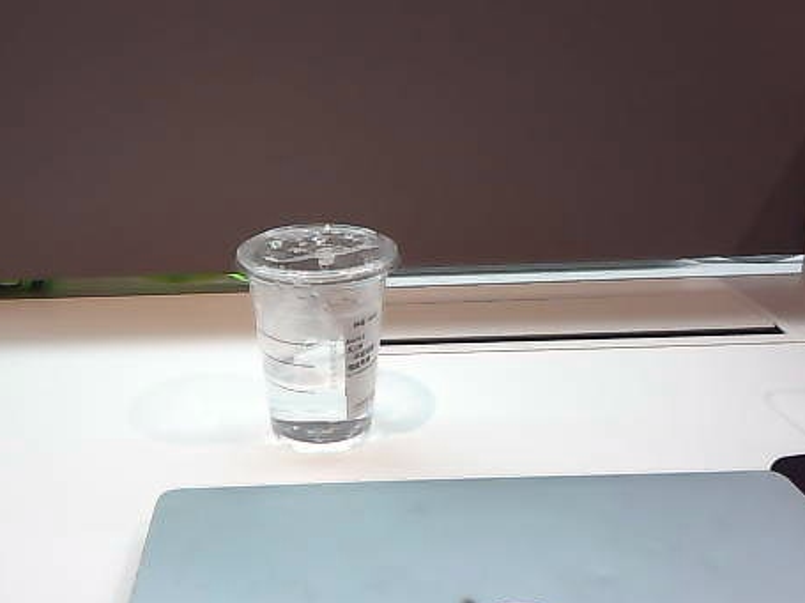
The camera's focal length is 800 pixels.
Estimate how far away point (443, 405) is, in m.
0.546
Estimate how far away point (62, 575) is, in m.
0.396
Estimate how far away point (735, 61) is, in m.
0.671
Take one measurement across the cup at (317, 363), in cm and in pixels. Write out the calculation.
Physical span: about 13.7 cm
Edge pixels: (317, 225), (317, 444)
Span in the image = 444 - 225 = 219 px
